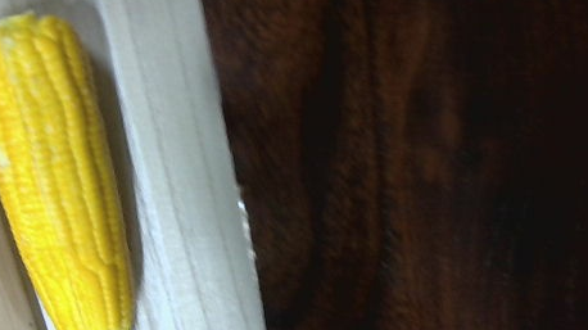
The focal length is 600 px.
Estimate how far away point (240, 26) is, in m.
0.202
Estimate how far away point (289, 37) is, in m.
0.204
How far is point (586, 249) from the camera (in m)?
0.229
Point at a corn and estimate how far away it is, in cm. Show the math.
Location: (26, 66)
Opposite edges: (4, 209), (113, 176)
Apparent span = sqrt((113 - 4)**2 + (209 - 176)**2) = 114 px
Actual span ~ 4.8 cm
Depth = focal length * actual span / apparent span = 600 * 4.8 / 114 = 25.3 cm
